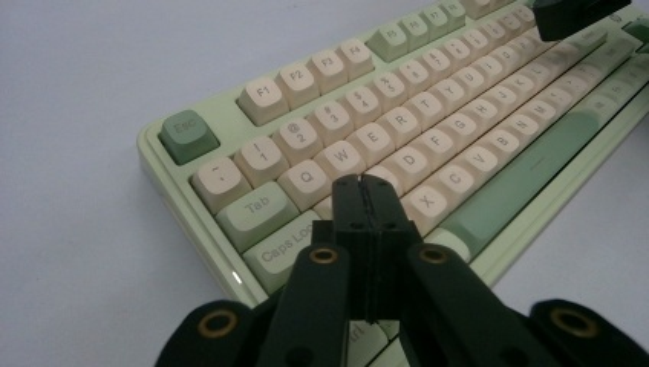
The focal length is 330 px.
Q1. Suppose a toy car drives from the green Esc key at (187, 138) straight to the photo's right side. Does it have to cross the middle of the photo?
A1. yes

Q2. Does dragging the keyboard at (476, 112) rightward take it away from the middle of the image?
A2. yes

